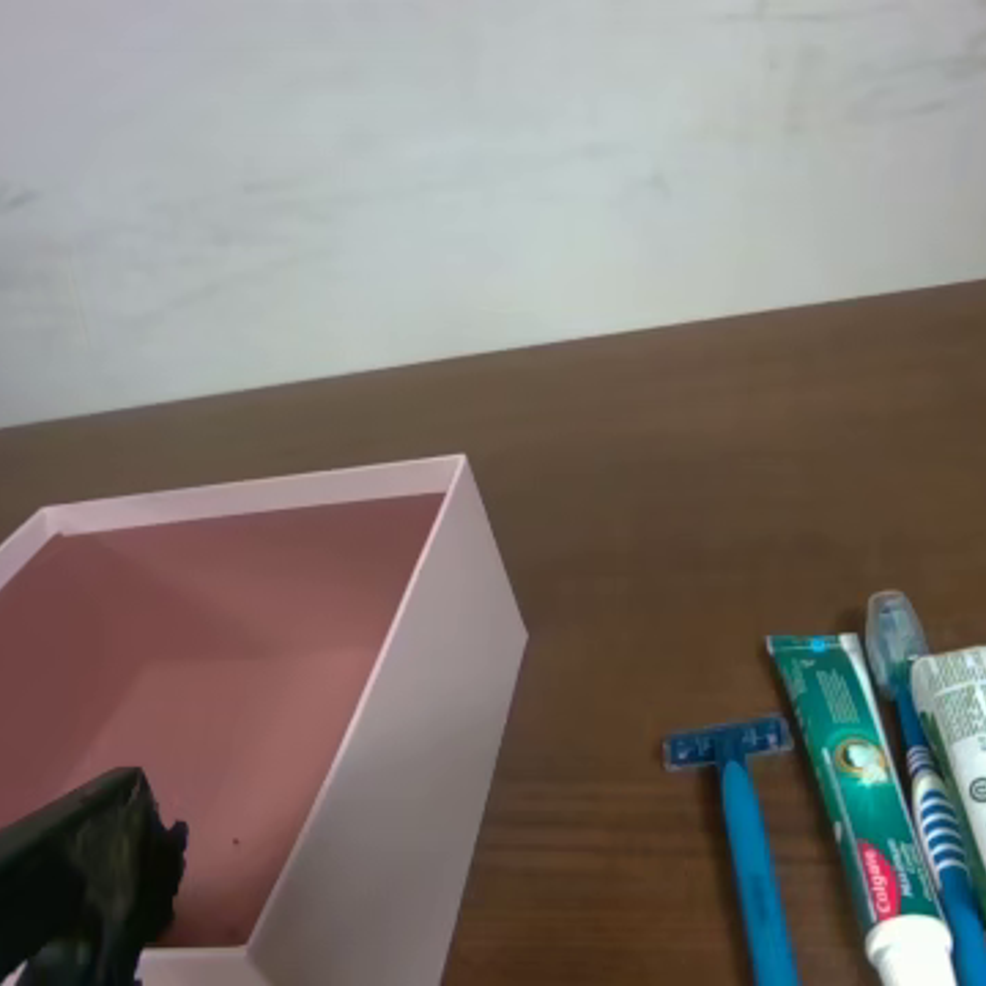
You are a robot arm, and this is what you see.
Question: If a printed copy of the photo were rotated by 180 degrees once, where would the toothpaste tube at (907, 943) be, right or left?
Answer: left

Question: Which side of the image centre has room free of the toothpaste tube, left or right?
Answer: left

